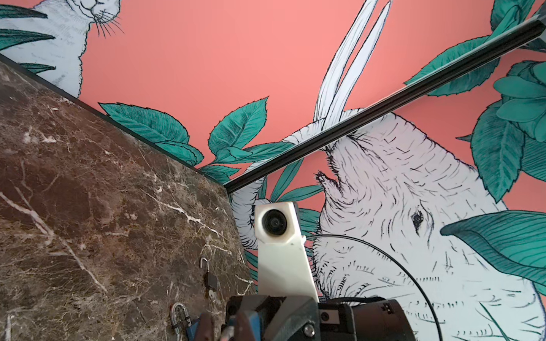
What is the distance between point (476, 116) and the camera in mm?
799

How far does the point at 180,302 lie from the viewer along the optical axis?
414 millimetres

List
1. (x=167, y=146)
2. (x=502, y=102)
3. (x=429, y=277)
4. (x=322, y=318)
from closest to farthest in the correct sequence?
(x=322, y=318)
(x=167, y=146)
(x=429, y=277)
(x=502, y=102)

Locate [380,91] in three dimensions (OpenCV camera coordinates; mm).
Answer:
(300, -215, 822)

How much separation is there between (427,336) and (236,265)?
48.8cm

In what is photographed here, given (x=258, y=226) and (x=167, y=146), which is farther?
(x=167, y=146)

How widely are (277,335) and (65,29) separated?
17.27 inches

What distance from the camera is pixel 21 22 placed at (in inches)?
11.41

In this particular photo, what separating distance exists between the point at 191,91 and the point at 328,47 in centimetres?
31.0

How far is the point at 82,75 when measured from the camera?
1.249 feet

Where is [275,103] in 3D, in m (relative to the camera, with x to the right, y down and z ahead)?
(-0.001, -0.160, 0.669)

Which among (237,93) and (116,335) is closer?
(116,335)

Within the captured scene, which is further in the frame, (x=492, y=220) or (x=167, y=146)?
(x=492, y=220)

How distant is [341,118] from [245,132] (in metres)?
0.325

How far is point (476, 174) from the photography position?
75.8 centimetres

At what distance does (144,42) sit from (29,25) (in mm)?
150

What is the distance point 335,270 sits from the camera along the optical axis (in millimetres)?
778

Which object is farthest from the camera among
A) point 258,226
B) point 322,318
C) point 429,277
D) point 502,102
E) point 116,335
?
point 502,102

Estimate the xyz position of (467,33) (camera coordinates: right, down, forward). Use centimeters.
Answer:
(48.1, -32.4, 76.3)

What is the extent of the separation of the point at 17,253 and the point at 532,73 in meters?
1.117

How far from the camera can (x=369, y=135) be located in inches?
34.23

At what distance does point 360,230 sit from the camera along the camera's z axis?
2.604 ft

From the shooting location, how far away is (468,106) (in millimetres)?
812
